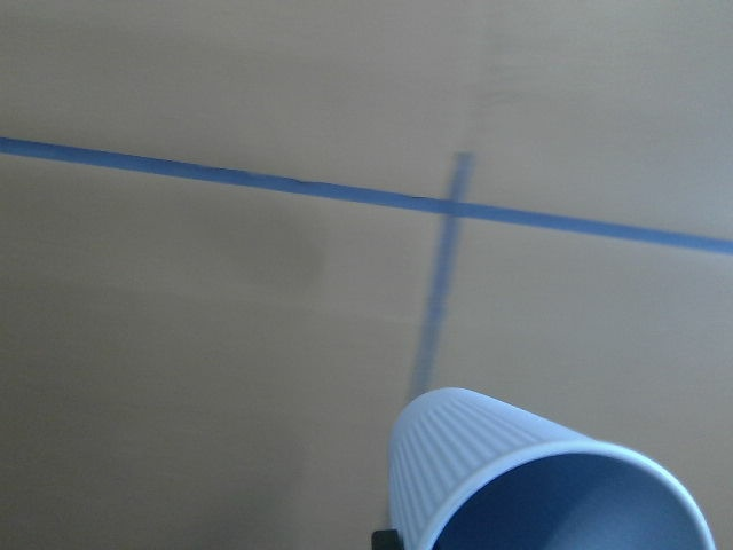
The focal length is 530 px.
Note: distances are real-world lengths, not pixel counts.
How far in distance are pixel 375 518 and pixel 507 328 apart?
16.6 centimetres

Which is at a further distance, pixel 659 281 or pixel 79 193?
pixel 659 281

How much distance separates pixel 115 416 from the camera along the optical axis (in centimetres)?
35.5

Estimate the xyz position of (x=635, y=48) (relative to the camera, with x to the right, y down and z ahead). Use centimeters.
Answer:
(18.6, -15.9, 36.9)

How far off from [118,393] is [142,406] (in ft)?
0.058

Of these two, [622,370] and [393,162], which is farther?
[622,370]

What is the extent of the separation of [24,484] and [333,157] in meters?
0.300

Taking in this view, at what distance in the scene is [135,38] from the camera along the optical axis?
13.18 inches

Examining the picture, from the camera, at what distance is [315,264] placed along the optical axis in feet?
1.181

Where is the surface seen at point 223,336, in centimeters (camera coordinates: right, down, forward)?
(-9.6, 3.9, 35.8)

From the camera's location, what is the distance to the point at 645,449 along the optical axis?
15.71 inches

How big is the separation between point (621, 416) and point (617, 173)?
178 millimetres

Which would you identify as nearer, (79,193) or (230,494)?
(79,193)

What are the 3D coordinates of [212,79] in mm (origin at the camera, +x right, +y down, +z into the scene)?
(-99, -127, 342)

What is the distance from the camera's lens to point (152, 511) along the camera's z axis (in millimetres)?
364

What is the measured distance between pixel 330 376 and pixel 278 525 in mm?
112

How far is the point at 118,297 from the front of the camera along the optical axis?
348 millimetres

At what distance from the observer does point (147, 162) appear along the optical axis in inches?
13.48

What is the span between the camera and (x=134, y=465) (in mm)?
360

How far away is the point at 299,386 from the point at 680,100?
1.101 feet

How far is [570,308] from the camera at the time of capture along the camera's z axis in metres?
0.382
